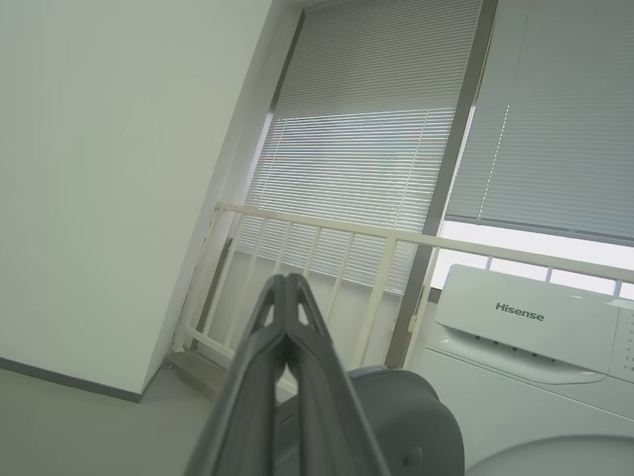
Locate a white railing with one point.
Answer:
(325, 224)

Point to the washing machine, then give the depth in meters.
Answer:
[522, 370], 0.394 meters

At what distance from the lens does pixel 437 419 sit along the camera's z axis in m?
0.231

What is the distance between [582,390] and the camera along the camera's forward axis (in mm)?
364

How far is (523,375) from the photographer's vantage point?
392 millimetres

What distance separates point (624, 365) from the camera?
35.2 centimetres

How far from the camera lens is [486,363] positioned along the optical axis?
410 mm

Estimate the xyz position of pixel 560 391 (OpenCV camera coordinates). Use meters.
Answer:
(0.268, 0.169, 0.373)

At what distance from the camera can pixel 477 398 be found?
406 millimetres

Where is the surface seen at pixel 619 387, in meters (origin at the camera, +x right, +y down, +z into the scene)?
(0.314, 0.156, 0.349)

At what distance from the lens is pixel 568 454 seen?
362 millimetres

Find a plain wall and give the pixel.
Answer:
(28, 164)

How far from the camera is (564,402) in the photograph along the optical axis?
36.8 centimetres
